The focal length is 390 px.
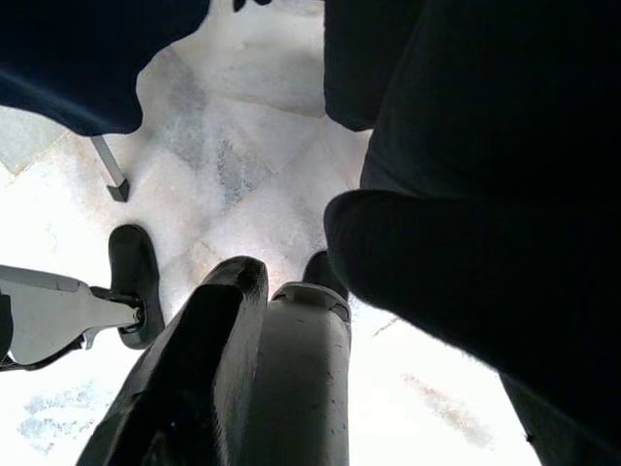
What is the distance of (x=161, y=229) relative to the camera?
2.007 ft

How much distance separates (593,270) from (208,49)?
0.617 metres

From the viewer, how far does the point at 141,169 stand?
1.974 ft

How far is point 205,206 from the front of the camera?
606mm

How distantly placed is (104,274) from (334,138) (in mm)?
422

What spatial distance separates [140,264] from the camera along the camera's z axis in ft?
1.986

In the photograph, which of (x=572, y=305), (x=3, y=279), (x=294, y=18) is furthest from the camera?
(x=294, y=18)

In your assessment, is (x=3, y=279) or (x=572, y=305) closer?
(x=572, y=305)

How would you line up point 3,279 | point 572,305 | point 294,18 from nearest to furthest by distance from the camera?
point 572,305, point 3,279, point 294,18

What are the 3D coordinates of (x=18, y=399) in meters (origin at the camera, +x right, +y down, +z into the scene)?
(-0.476, 0.282, 0.641)

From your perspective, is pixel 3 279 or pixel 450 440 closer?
pixel 3 279

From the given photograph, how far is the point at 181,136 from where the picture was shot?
23.45 inches

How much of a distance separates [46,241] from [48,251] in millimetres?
17

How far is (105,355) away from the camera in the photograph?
2.070 ft

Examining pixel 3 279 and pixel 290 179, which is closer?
pixel 3 279

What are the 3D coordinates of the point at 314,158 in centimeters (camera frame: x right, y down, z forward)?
(0.9, -10.5, 59.4)

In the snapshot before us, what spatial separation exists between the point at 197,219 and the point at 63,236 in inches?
8.52

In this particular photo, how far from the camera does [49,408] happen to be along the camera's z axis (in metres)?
0.643

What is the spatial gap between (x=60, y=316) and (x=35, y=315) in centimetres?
3.6

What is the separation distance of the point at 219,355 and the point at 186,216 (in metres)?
0.576

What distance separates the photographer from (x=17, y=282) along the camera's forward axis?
34.2cm

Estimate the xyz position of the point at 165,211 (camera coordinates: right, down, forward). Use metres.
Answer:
(-0.224, -0.026, 0.608)

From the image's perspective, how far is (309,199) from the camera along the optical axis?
601mm
